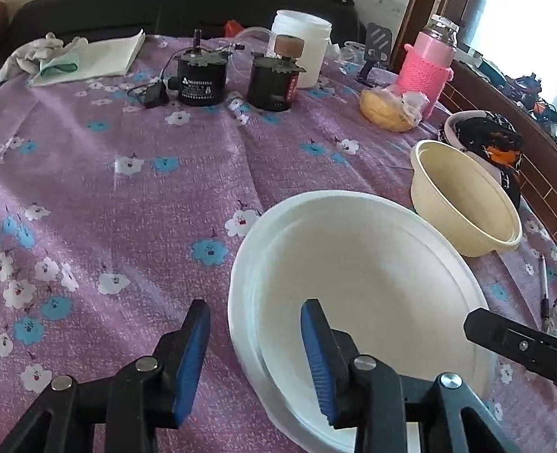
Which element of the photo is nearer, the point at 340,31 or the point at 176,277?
the point at 176,277

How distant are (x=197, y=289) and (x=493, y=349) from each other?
0.566ft

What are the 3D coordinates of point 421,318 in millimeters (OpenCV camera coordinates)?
(92, 58, 165)

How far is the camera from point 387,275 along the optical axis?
0.178 m

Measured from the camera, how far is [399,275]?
0.581 feet

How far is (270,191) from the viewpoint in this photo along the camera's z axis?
0.770 ft

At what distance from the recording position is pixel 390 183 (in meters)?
0.281

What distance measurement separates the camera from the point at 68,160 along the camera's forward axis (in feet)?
0.691

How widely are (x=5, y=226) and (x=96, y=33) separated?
4.381 ft

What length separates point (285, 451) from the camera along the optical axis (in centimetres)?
10.9

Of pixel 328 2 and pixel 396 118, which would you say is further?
pixel 328 2

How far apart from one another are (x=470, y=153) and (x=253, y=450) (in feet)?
1.364

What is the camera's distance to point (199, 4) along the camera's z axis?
3.326 ft

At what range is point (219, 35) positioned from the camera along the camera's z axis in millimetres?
1113

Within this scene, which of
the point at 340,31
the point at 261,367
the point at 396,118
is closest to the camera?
the point at 261,367

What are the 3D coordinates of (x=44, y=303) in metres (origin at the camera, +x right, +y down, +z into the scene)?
(-0.143, 0.047, 0.133)

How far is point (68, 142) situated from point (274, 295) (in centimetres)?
25.2

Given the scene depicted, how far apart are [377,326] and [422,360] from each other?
0.038 metres

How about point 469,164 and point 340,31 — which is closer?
point 469,164

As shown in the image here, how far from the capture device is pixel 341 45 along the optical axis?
4.157ft

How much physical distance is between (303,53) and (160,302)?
367 mm

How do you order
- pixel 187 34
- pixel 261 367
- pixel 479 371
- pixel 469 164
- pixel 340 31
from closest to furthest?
1. pixel 261 367
2. pixel 479 371
3. pixel 469 164
4. pixel 187 34
5. pixel 340 31

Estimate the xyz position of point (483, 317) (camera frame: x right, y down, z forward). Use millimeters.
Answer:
(111, 48, 124)
